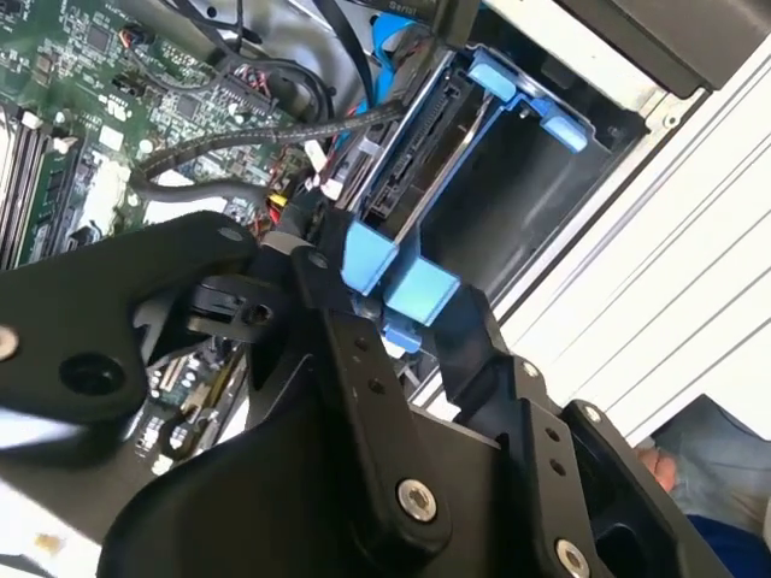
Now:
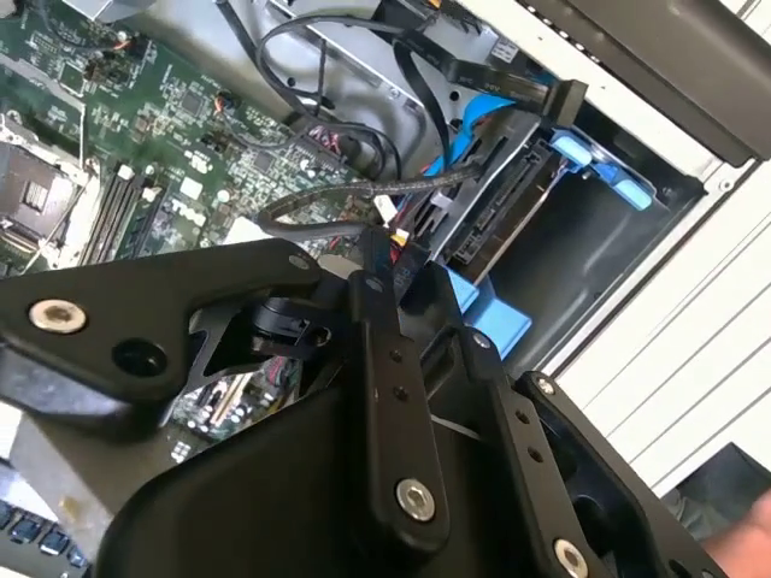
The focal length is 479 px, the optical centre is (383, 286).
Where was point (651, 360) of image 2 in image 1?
[616, 316]
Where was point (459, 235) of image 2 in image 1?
[375, 185]
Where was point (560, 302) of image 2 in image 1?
[497, 260]
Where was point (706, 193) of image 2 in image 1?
[648, 130]
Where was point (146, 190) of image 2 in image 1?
[56, 141]
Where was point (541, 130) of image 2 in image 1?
[462, 57]
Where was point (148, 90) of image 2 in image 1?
[46, 23]
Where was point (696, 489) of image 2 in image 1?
[670, 439]
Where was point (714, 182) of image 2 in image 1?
[658, 117]
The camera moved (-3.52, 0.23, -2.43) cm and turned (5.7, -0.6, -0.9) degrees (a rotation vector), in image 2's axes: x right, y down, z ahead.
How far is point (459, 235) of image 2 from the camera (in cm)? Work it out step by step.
Same point in image 1: (375, 185)
Lens distortion: small
Without the rotation = (375, 185) rotated by (-5.7, 0.6, 0.9) degrees = (381, 234)
Disparity in x = 381 - 459 = -78 px
Pixels from centre = 381 - 383 = -2 px
Depth = (focal length * move right - pixels from centre * move ahead) / disparity = (479 * (-3.52) - (-2) * (-2.43)) / (-78) = (-1686.08 - 4.86) / (-78) = -1690.94 / (-78) = 21.7 cm
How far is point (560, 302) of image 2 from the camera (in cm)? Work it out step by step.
Same point in image 1: (497, 260)
Lens distortion: small
Without the rotation = (497, 260) rotated by (-5.7, 0.6, 0.9) degrees = (502, 310)
Disparity in x = 502 - 560 = -58 px
Pixels from centre = 502 - 383 = 119 px
Depth = (focal length * move right - pixels from centre * move ahead) / disparity = (479 * (-3.52) - 119 * (-2.43)) / (-58) = (-1686.08 - (-289.17)) / (-58) = -1396.91 / (-58) = 24.1 cm
